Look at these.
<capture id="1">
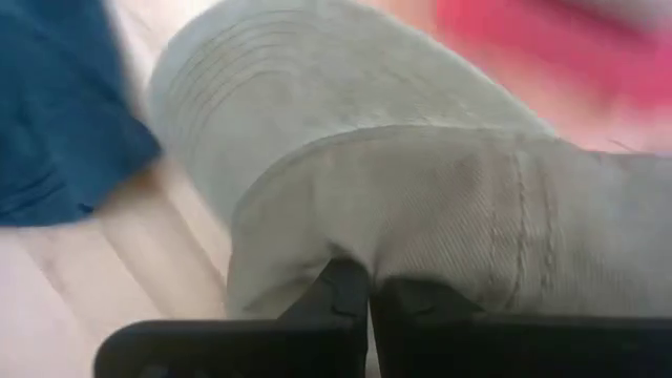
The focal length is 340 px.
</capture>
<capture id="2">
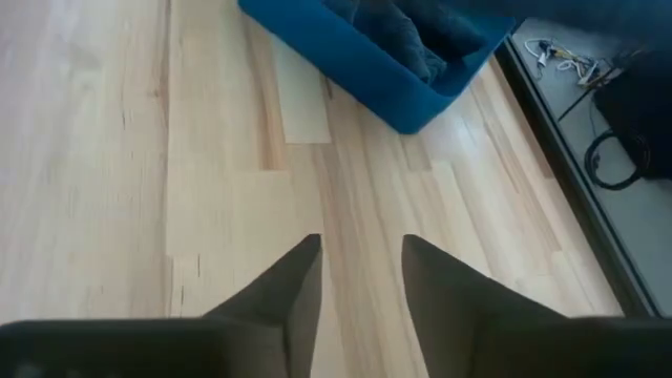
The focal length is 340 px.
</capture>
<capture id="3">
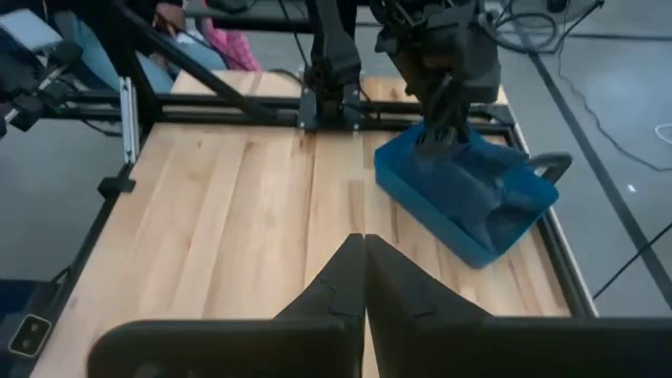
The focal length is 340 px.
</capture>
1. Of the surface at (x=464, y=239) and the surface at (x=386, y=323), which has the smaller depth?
The surface at (x=386, y=323).
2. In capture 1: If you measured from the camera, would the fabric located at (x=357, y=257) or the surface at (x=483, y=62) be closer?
The fabric located at (x=357, y=257).
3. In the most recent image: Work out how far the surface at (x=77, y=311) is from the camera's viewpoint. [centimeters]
Approximately 47.1 cm.
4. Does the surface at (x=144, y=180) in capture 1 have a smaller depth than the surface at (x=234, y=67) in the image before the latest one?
Yes.
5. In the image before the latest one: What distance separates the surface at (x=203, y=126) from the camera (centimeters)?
Approximately 27.8 cm.
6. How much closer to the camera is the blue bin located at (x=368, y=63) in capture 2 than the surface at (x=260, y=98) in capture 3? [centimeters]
43.1 cm.
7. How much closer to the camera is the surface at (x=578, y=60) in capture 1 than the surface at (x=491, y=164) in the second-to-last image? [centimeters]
13.4 cm.
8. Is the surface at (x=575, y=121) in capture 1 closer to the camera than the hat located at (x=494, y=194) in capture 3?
Yes.
